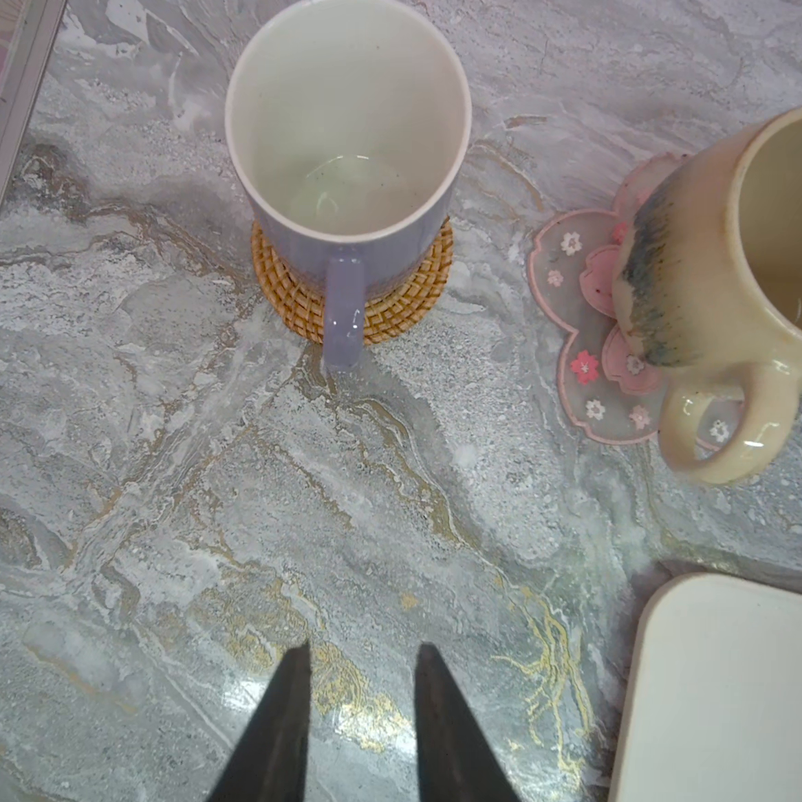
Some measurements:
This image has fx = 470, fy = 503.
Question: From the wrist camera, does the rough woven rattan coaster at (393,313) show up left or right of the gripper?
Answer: Looks like right.

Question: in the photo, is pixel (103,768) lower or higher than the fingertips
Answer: In the photo, pixel (103,768) appears lower than the fingertips.

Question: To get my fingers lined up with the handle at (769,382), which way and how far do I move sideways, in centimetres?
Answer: 14.8 centimetres to the right to line up with the handle at (769,382).

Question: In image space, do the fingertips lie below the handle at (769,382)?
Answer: Yes.

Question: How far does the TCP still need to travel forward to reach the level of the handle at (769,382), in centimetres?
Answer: Estimated 8.9 centimetres.

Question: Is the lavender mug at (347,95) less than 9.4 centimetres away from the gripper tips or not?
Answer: no

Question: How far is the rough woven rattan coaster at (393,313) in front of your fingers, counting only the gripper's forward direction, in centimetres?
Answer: The rough woven rattan coaster at (393,313): 17.8 centimetres.

